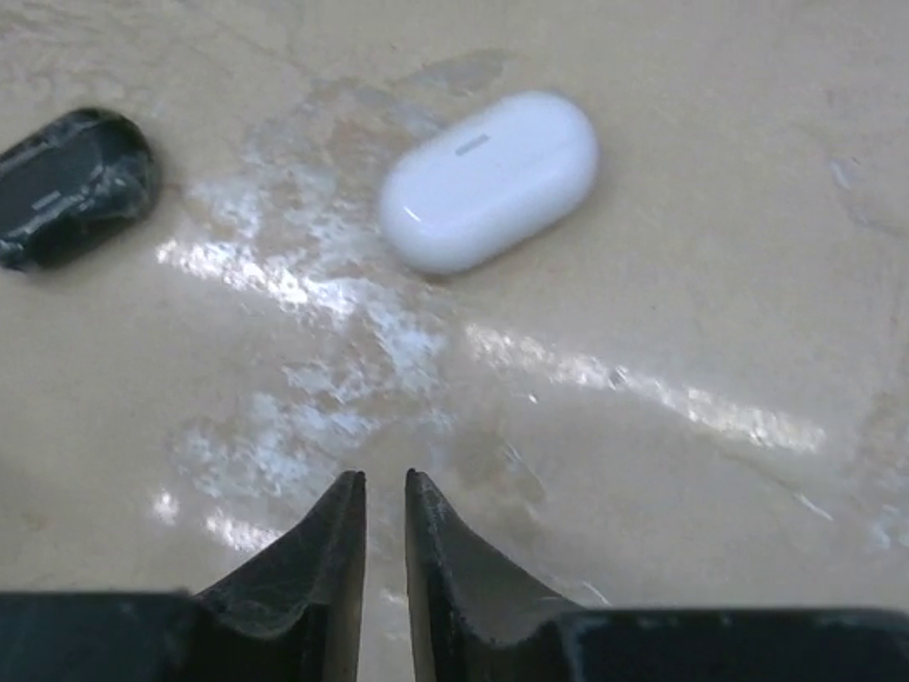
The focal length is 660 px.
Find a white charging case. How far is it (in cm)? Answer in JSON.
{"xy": [511, 170], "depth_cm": 18.2}
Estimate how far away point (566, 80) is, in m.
0.205
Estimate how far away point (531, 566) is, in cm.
20.3
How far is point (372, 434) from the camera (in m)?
0.211
